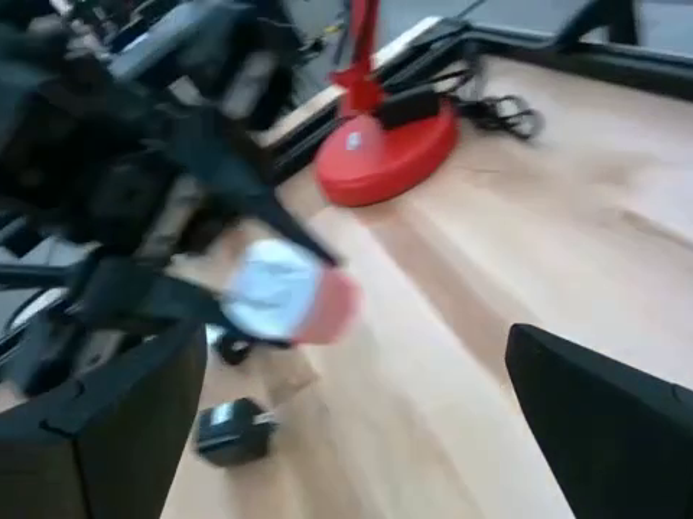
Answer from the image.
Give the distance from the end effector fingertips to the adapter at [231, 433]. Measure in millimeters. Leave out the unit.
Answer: 210
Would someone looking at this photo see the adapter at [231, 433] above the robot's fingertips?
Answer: no
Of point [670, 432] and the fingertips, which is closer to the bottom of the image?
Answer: point [670, 432]
